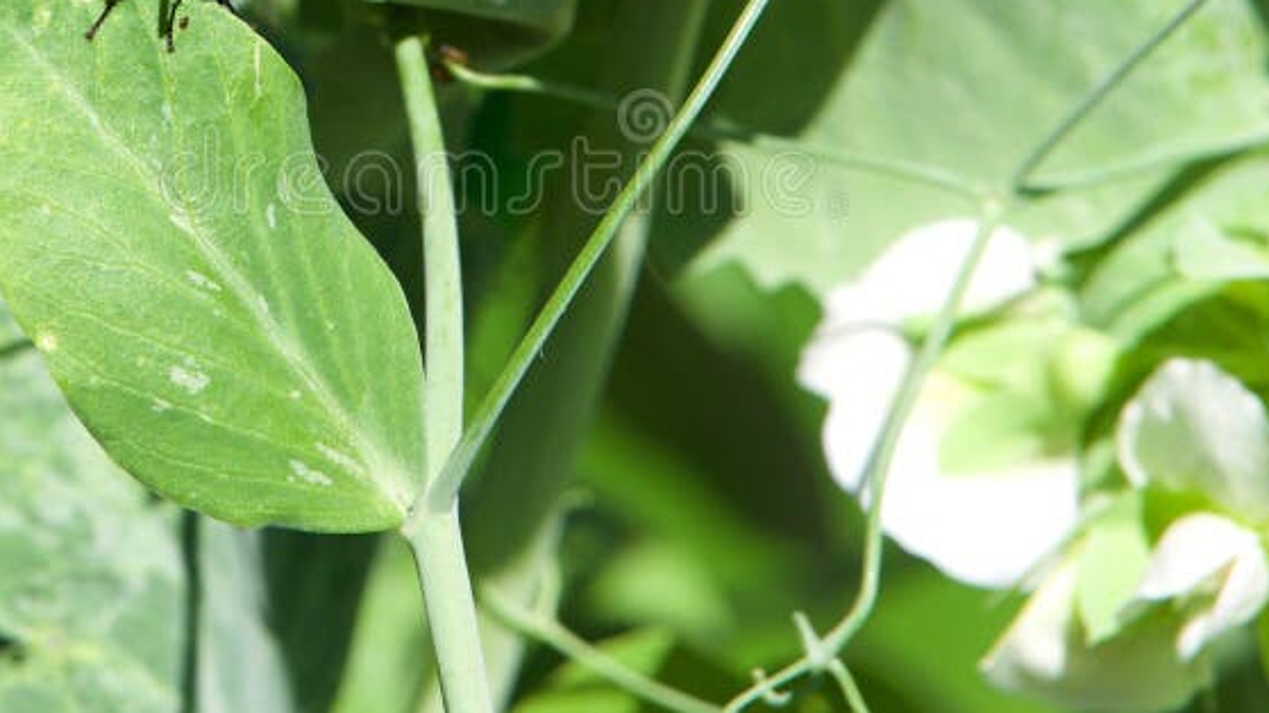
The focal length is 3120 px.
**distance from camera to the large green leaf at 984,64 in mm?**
Close to 171 mm.

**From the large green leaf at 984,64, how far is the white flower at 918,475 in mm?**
About 27 mm apart.

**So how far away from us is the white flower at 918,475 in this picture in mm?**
Roughly 154 mm.

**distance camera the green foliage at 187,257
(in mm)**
Roughly 129 mm.

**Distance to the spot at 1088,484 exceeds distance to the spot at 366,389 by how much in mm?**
by 23 mm

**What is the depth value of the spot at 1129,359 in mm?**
It's 155 mm away.

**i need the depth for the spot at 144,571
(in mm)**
165 mm from the camera.

